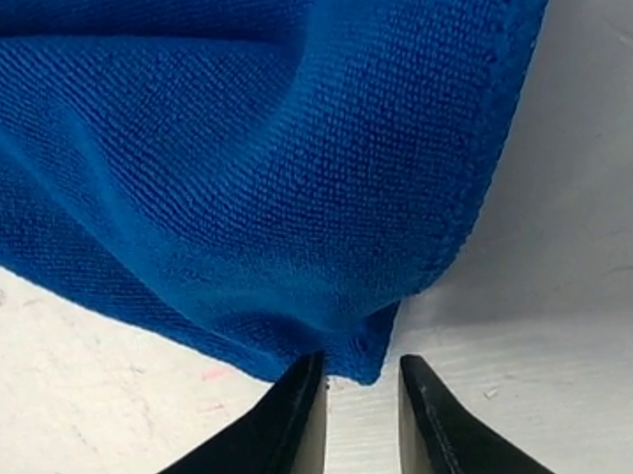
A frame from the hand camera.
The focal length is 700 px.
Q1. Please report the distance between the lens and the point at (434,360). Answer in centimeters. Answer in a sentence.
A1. Seen from the camera, the point at (434,360) lies at a depth of 16.1 centimeters.

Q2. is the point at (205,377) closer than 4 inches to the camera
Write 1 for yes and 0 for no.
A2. 0

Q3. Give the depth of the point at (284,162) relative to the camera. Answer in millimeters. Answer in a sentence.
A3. The point at (284,162) is at a depth of 112 millimeters.

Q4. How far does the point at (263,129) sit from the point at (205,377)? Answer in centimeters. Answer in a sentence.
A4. Taking depth into account, the point at (205,377) and the point at (263,129) are 10.1 centimeters apart.

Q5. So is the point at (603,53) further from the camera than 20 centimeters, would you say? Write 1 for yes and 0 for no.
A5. 0

